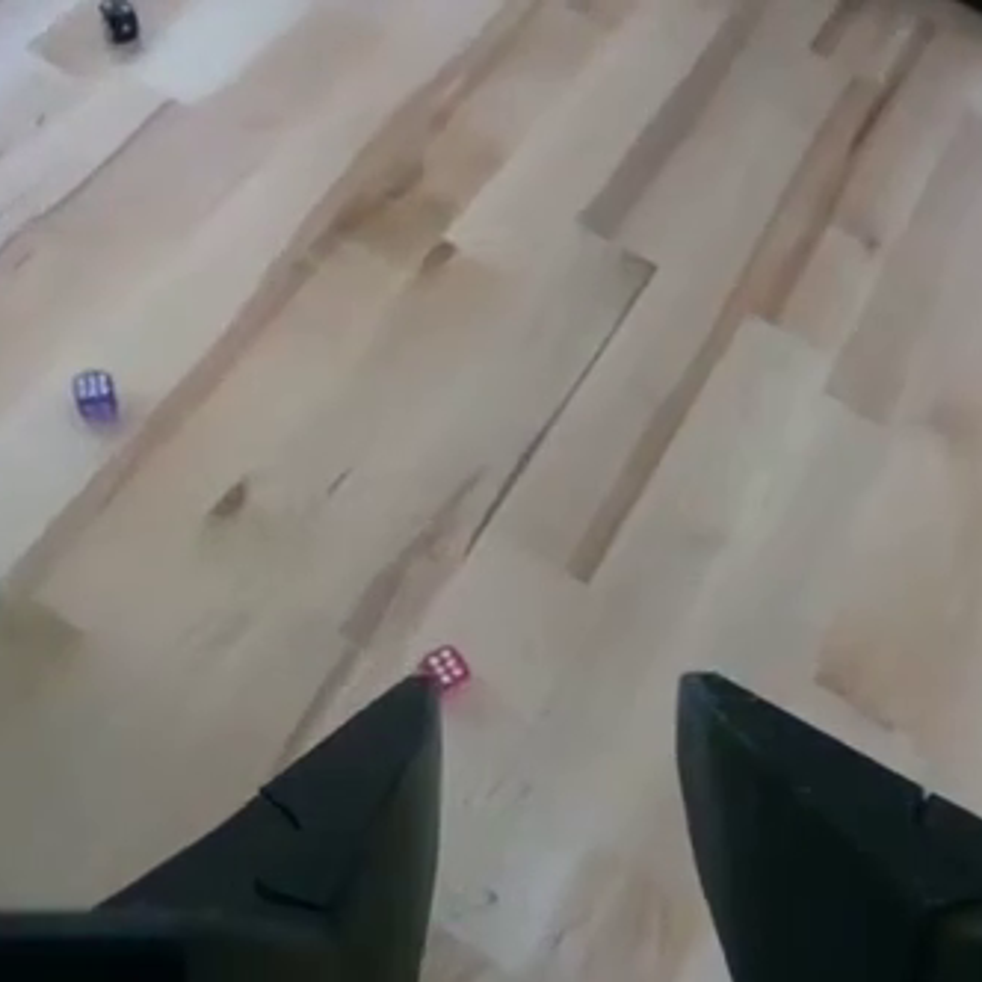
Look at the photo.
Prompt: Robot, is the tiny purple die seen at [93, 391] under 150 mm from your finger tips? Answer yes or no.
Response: No

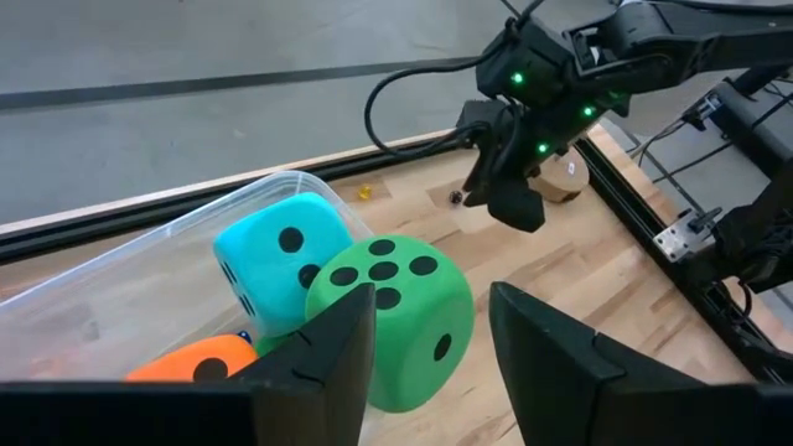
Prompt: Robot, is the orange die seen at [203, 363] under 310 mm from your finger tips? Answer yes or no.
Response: Yes

